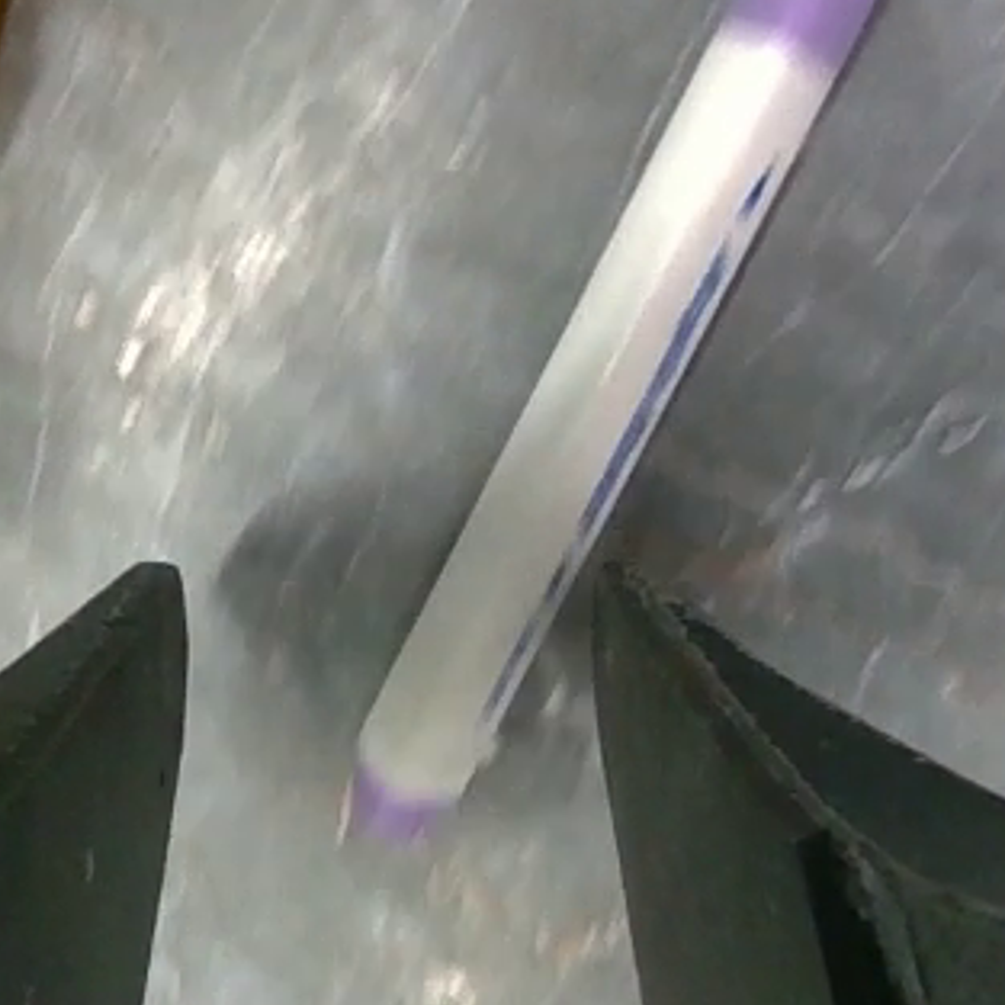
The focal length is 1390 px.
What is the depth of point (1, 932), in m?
0.078
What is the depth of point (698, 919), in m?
0.095
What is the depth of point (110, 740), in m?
0.106
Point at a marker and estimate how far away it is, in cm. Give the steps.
Position in the image: (672, 284)
Edges: (598, 258), (713, 317)
Apparent span = √((713 − 598)² + (317 − 258)²) = 129 px
Real span ≈ 1.3 cm
Depth = focal length × real span / apparent span = 1390 × 1.3 / 129 = 14.0 cm
